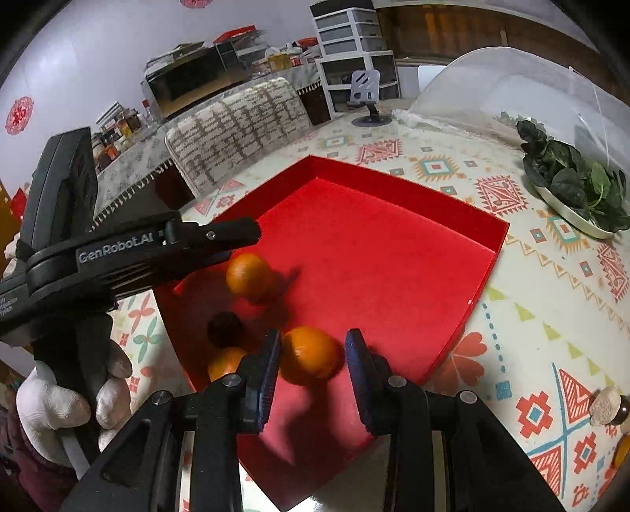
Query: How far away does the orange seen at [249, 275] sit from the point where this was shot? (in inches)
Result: I'd estimate 7.0 in.
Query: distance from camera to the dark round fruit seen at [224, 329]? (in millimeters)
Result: I'd estimate 161 mm.
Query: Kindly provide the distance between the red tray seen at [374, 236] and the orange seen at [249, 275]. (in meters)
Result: Around 0.111 m, point to point.
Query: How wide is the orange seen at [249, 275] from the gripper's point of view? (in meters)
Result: Best guess: 0.041 m.
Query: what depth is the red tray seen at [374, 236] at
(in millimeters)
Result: 206 mm from the camera.
